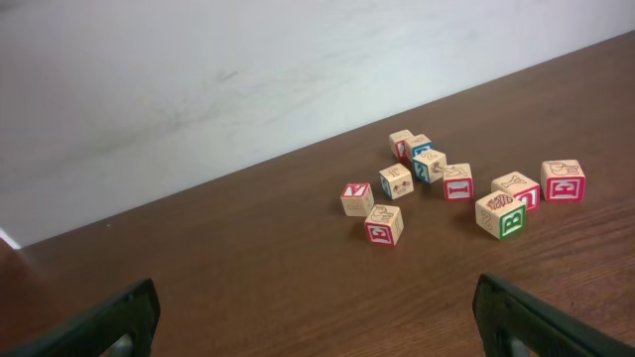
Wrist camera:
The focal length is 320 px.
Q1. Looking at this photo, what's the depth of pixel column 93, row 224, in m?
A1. 0.628 metres.

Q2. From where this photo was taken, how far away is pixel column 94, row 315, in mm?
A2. 69 millimetres.

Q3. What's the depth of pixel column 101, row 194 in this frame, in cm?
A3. 62.0 centimetres.

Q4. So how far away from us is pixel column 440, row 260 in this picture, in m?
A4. 0.308 metres.

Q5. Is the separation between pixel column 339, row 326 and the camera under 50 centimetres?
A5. Yep.

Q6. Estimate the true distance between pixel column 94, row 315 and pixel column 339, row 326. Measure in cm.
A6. 24.2 centimetres.

